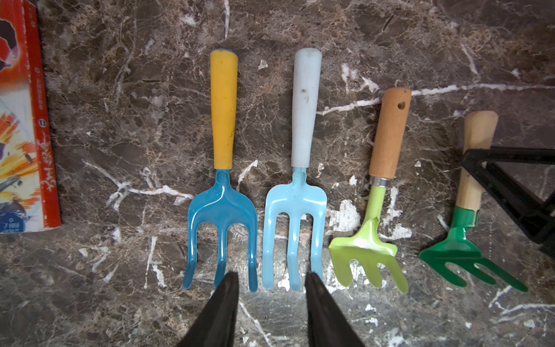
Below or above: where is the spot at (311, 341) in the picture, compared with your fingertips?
The spot at (311, 341) appears below the fingertips in the picture.
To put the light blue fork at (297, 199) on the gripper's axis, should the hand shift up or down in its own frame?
It's down in the gripper's frame.
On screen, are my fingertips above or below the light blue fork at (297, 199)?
In the camera image, the fingertips are below the light blue fork at (297, 199).
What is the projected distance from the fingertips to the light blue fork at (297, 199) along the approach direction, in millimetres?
Looks like 102 millimetres.
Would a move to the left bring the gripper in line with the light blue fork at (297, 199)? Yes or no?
no
